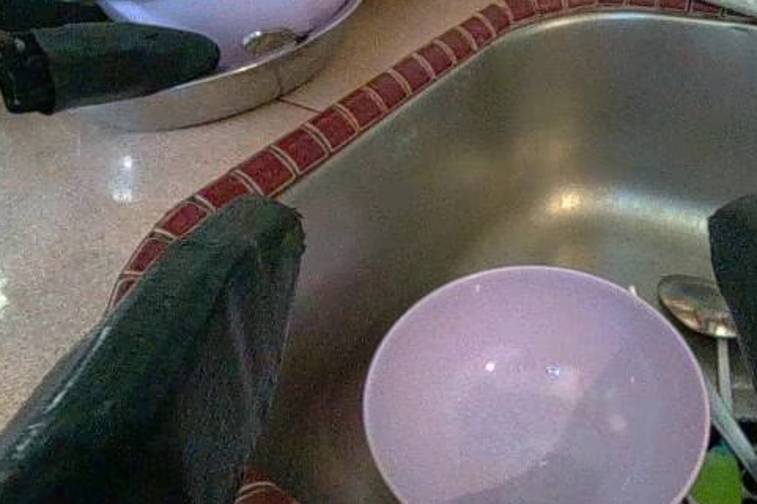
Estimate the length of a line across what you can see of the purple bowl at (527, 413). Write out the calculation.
Physical size ≈ 14.2 cm
Endpoints: (364, 413), (708, 413)
Size in the image = 708 − 364 = 344 px
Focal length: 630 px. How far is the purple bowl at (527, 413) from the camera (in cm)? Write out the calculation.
Depth = focal length × physical size / size in the image = 630 × 14.2 / 344 = 26.0 cm
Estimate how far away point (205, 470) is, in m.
0.065
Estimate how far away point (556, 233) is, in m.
0.381
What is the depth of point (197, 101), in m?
0.274
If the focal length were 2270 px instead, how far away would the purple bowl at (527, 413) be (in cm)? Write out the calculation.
Depth = focal length × physical size / size in the image = 2270 × 14.2 / 344 = 93.7 cm
